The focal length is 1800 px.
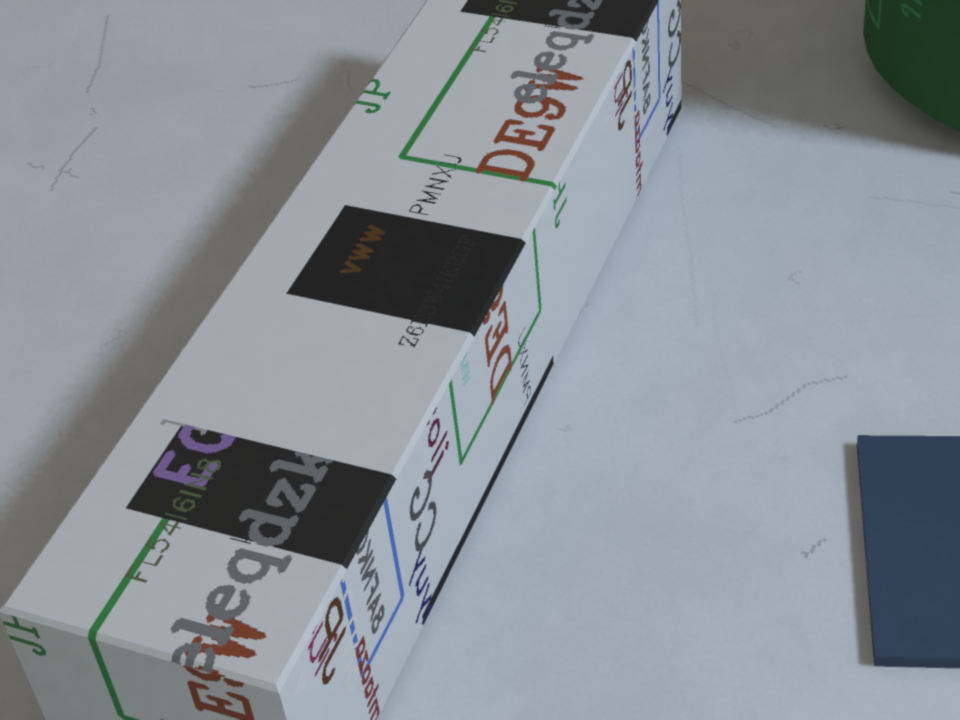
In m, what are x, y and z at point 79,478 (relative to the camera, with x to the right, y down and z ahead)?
(-0.075, 0.022, 0.339)

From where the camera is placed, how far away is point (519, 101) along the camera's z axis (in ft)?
1.132

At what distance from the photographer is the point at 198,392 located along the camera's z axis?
0.970 feet

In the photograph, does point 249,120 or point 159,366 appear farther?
point 249,120

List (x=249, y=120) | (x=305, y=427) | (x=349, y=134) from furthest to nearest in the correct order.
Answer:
(x=249, y=120), (x=349, y=134), (x=305, y=427)

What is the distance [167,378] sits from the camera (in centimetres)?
29.9

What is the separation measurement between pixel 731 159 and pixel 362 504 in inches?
5.93

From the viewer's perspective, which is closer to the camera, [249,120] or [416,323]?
[416,323]

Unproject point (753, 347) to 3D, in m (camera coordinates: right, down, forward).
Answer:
(0.053, -0.002, 0.349)

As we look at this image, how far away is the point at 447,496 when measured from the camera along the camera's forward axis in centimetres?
30.4

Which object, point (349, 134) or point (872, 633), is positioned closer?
point (872, 633)

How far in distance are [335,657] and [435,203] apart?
92 millimetres

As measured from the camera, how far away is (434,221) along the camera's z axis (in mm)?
322

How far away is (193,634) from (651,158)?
0.560 ft

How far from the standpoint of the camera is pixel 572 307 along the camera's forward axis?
35.3 centimetres

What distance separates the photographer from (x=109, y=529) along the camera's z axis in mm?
276

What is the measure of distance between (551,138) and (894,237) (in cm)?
8.0

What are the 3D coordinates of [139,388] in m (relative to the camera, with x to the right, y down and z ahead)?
(-0.067, 0.006, 0.355)

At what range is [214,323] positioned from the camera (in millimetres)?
307

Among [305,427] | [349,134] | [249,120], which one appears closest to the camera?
[305,427]

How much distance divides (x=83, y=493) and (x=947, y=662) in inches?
5.54

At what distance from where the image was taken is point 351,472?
0.280 meters

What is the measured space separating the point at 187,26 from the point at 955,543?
235mm
